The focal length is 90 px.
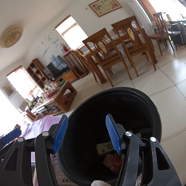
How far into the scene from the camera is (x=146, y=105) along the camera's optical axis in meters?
0.194

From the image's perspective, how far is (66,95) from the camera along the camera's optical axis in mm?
2399

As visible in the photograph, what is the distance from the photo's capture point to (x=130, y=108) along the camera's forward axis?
268 millimetres

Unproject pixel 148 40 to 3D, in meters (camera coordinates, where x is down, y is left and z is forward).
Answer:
(-0.937, -1.030, 1.160)

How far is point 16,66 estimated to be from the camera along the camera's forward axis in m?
3.186

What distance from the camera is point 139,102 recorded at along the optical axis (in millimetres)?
228

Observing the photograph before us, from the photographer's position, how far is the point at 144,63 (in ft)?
5.591

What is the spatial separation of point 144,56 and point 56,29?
132.26 inches

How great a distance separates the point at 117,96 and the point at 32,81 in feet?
16.097

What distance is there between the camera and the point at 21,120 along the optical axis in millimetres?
2673

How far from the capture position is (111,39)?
1182 millimetres

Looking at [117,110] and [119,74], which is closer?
[117,110]

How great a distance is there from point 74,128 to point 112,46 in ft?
5.195

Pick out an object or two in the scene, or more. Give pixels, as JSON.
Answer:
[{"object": "red wrapper", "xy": [111, 162]}, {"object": "yellow packet", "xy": [103, 148]}]

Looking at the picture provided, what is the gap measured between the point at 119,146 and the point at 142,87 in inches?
55.48

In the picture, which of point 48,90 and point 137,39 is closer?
point 137,39

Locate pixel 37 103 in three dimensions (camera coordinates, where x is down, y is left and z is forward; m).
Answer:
(0.310, 1.700, 2.366)

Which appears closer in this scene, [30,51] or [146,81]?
[146,81]
